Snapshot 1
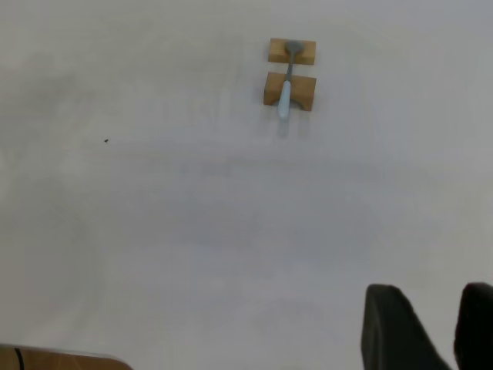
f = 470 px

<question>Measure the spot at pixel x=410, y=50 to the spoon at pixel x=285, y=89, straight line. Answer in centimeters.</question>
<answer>That's roughly 20.0 cm.</answer>
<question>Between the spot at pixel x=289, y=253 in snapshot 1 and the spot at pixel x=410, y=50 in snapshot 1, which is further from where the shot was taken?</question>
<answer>The spot at pixel x=410, y=50 in snapshot 1 is further.</answer>
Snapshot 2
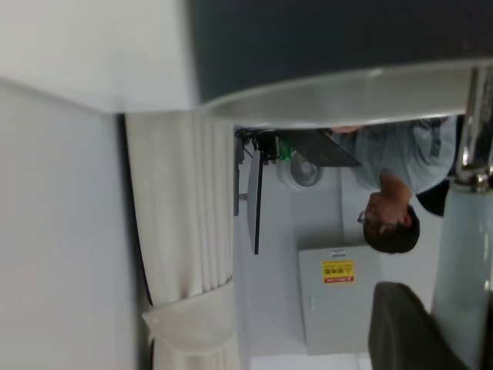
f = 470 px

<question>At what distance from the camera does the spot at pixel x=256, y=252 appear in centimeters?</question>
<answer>180.6 cm from the camera.</answer>
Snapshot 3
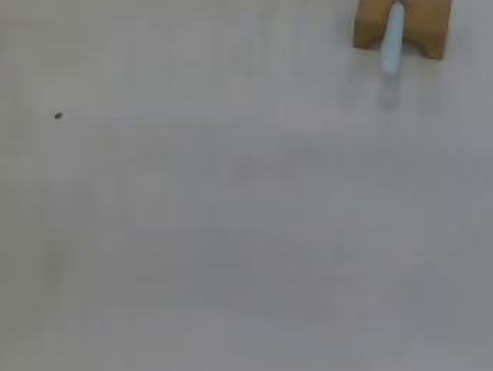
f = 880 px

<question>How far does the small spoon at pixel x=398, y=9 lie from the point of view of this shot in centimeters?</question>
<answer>The small spoon at pixel x=398, y=9 sits about 55.8 cm away.</answer>
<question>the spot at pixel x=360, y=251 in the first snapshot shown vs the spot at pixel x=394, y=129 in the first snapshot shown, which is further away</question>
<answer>Probably the spot at pixel x=394, y=129 in the first snapshot shown.</answer>
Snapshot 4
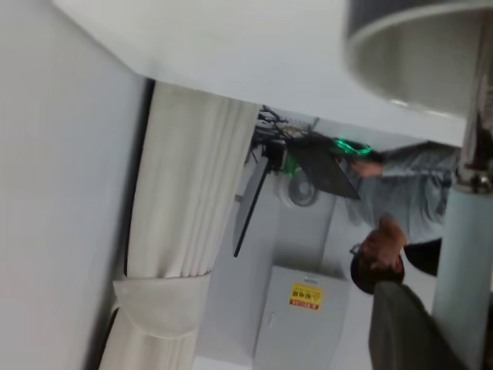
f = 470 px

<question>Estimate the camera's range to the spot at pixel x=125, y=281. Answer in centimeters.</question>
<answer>I'd say 83.5 cm.</answer>
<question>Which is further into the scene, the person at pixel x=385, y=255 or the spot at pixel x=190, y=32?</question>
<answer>That's the person at pixel x=385, y=255.</answer>
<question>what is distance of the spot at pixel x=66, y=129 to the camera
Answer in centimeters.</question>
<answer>The spot at pixel x=66, y=129 sits about 54.2 cm away.</answer>
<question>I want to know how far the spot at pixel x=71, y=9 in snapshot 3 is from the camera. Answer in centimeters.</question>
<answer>That's 61.6 cm.</answer>
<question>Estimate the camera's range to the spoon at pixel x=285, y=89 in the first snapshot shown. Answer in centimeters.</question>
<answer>The depth is 55.5 cm.</answer>
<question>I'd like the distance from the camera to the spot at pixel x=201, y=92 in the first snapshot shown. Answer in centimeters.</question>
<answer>The depth is 59.7 cm.</answer>
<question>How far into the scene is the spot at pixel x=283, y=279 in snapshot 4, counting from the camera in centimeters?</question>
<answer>340.8 cm or so.</answer>
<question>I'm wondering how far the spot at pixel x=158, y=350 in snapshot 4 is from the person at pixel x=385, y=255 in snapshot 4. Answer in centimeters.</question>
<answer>Straight line: 114.6 cm.</answer>
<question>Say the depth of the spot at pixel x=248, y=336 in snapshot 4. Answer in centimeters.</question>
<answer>It's about 349.3 cm away.</answer>
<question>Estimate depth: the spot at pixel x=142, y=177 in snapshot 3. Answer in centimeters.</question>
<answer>Depth: 54.4 cm.</answer>
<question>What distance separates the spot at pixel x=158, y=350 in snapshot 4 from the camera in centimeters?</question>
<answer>Depth: 83.9 cm.</answer>
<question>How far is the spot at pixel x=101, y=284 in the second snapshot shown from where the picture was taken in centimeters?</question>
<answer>Somewhere near 70.2 cm.</answer>
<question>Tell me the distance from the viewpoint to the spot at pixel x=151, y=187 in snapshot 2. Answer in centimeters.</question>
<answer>80.1 cm from the camera.</answer>
